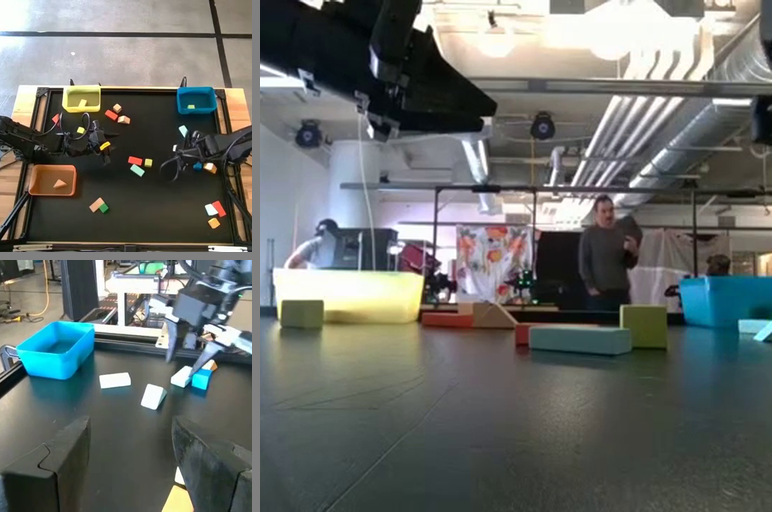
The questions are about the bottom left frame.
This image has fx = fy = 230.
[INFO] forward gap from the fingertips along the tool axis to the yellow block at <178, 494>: 102 mm.
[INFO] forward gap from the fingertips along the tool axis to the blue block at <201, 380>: 321 mm.
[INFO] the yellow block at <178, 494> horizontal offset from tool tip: Right by 62 mm.
